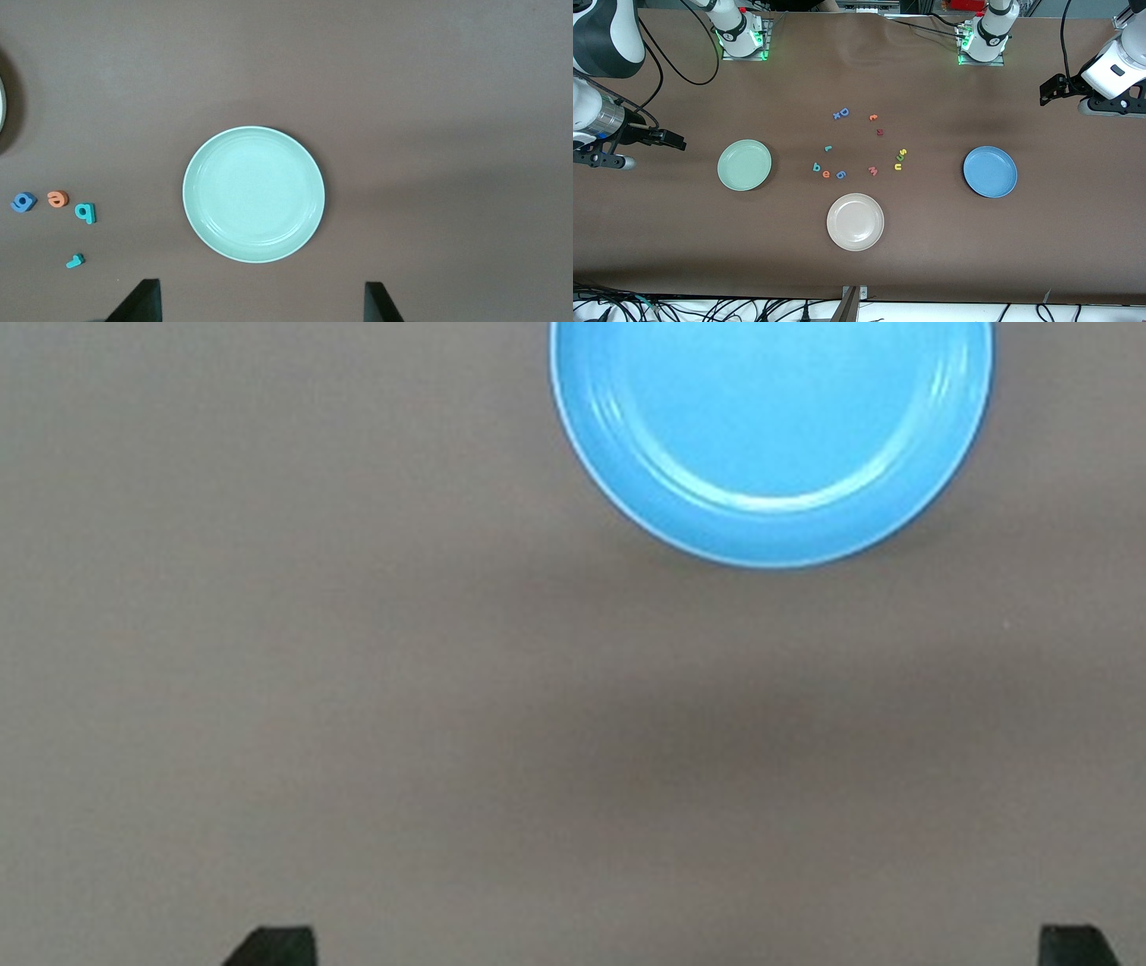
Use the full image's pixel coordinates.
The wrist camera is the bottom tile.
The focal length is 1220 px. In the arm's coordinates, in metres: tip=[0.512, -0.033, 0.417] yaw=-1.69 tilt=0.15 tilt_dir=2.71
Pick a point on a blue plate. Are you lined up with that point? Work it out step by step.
Blue plate: at (771, 348)
Spot straight below the gripper: (777, 423)
Error right in the picture ≈ -0.001 m
Error up in the picture ≈ 0.035 m
Picture right, in the arm's axes = (cos(yaw), sin(yaw)) = (cos(-1.69), sin(-1.69)) = (-0.119, -0.993)
Picture up, in the arm's axes = (-sin(yaw), cos(yaw)) = (0.993, -0.119)
Move = error right × picture right + error up × picture up = -0.001 × (-0.119, -0.993) + 0.035 × (0.993, -0.119) = (0.035, -0.003) m
Target = tip + move = (0.512, -0.033) + (0.035, -0.003) = (0.547, -0.036) m
Length of the move = √(0.035² + (-0.003)²) = 0.035 m
Lined up (within 0.02 m)? 0.035 ≥ 0.02, so no
